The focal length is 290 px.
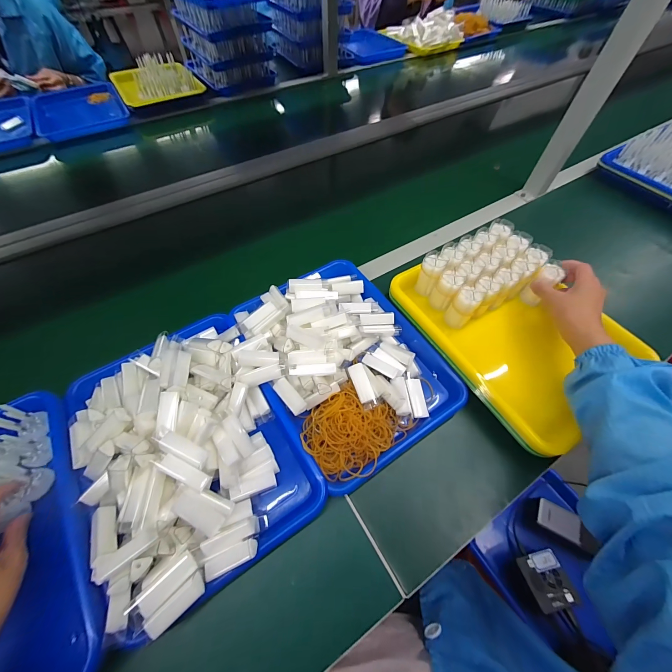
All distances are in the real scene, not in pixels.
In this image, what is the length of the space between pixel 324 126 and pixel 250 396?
1406 millimetres

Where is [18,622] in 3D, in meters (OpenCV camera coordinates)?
(-0.303, 0.274, 0.281)

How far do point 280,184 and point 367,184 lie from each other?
48.7 cm

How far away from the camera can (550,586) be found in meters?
0.504

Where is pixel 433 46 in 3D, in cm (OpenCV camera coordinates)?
(42.1, -124.6, 126.6)

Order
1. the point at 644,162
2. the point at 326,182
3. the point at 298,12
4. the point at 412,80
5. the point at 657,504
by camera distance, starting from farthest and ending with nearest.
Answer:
the point at 412,80, the point at 326,182, the point at 298,12, the point at 644,162, the point at 657,504

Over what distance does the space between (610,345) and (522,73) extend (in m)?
2.554

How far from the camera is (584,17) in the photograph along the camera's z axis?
1.664 m

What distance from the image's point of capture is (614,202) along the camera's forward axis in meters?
0.767

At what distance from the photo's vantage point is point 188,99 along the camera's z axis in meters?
1.004

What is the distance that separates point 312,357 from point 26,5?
1558mm

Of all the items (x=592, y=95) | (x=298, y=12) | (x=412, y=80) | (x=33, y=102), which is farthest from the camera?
(x=412, y=80)

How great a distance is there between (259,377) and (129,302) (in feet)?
3.277

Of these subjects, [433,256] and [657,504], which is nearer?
[657,504]

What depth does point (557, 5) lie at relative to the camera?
1681 mm

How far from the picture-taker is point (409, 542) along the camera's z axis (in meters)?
0.363

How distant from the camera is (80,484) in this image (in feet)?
1.159

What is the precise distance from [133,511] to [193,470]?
0.068m

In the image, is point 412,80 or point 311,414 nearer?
point 311,414

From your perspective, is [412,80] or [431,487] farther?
[412,80]

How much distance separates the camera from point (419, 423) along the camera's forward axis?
1.356 feet

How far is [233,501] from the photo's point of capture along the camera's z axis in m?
0.344

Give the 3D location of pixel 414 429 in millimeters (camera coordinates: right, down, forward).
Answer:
(109, 129, 406)
